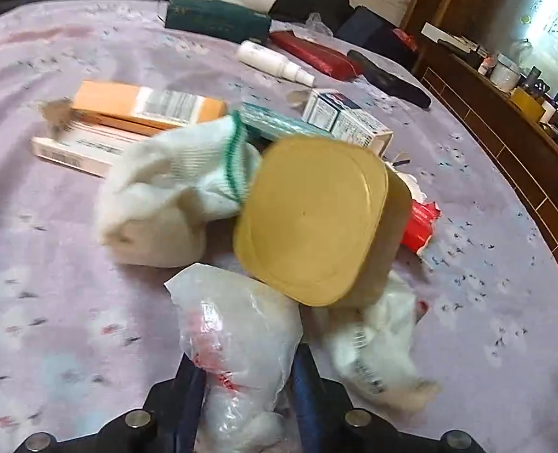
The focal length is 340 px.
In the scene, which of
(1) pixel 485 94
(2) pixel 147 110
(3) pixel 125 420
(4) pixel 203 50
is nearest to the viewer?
(3) pixel 125 420

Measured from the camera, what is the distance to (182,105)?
0.193m

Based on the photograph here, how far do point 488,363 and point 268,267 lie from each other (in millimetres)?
178

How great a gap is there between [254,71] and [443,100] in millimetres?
981

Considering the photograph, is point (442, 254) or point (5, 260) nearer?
point (5, 260)

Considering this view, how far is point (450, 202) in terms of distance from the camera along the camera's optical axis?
0.307 metres

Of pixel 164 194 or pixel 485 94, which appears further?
pixel 485 94

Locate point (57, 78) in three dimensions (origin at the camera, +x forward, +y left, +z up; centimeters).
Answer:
(25.2, 20.7, 15.1)

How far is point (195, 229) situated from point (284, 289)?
50 millimetres

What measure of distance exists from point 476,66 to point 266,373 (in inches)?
48.74

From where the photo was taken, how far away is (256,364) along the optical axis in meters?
0.095

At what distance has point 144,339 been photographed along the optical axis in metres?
0.127

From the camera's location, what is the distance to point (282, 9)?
1.259m

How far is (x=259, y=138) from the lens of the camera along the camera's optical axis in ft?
0.729

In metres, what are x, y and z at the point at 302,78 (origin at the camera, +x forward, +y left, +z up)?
(0.369, -0.030, 0.174)

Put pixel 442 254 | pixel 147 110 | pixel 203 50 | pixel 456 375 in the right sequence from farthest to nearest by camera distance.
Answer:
pixel 203 50 → pixel 442 254 → pixel 147 110 → pixel 456 375

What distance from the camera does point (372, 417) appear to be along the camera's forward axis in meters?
0.075

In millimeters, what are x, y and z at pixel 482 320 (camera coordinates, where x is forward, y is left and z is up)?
(210, -151, -63)

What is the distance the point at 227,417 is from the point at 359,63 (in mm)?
572

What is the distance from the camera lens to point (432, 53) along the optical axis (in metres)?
1.146

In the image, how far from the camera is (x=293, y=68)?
0.366 m

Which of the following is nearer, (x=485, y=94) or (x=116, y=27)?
(x=116, y=27)

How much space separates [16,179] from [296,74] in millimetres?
312
